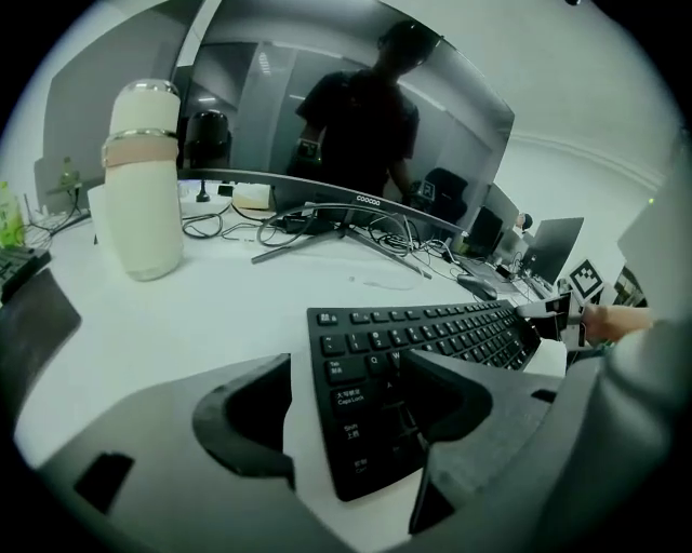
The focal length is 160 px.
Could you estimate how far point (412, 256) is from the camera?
1.379ft

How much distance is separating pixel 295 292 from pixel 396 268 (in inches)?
8.23

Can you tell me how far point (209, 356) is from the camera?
0.098 m

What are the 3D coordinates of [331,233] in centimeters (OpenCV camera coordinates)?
(-3.6, -9.2, 35.6)

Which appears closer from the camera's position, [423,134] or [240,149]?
[240,149]

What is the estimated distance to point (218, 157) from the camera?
172 mm

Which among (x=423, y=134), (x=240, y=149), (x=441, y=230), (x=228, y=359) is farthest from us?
(x=441, y=230)

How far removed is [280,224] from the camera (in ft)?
1.113

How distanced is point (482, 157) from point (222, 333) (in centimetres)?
53.8

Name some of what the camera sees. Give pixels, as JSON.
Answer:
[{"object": "white bottle", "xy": [142, 178]}, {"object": "keyboard", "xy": [433, 329]}]

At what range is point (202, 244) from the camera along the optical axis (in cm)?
21.0

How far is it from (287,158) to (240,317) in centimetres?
22.2

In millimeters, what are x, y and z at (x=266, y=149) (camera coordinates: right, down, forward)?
(-117, -182, 188)

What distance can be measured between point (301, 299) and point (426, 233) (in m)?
0.561

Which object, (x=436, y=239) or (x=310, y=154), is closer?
(x=310, y=154)

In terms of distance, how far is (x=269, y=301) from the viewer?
16.6cm

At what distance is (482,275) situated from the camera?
449 mm

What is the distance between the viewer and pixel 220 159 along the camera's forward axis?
0.570 ft
